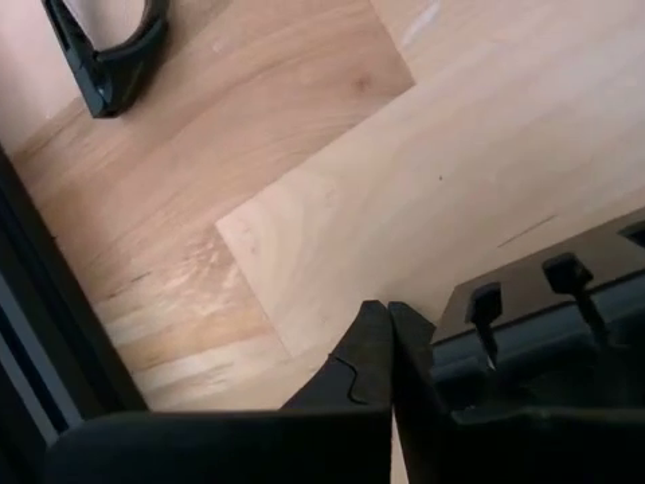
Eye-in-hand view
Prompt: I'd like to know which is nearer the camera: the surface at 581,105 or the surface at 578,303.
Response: the surface at 578,303

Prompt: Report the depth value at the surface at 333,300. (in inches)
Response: 4.4 in

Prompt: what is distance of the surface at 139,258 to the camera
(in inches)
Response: 5.2 in

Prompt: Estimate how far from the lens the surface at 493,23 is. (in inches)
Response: 3.6 in

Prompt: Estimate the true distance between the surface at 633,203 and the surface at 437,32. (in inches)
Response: 2.2 in

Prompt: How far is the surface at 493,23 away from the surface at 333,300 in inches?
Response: 2.9 in

